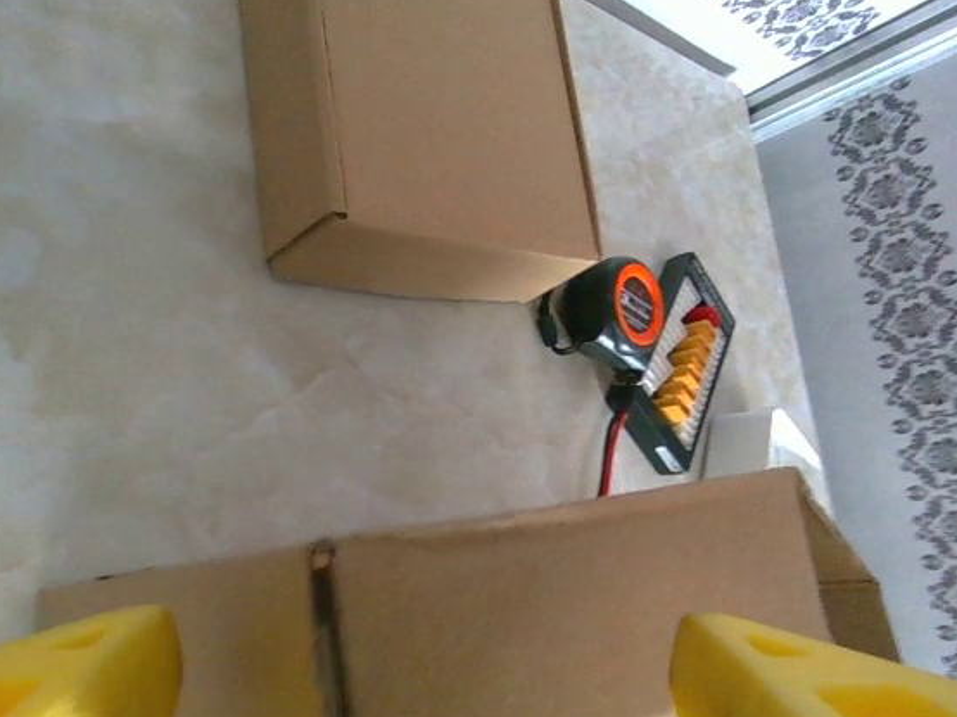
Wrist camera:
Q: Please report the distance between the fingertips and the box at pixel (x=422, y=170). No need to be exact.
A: Approximately 20 cm
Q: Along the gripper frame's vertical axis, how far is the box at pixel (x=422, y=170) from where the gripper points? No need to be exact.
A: Up 4 cm
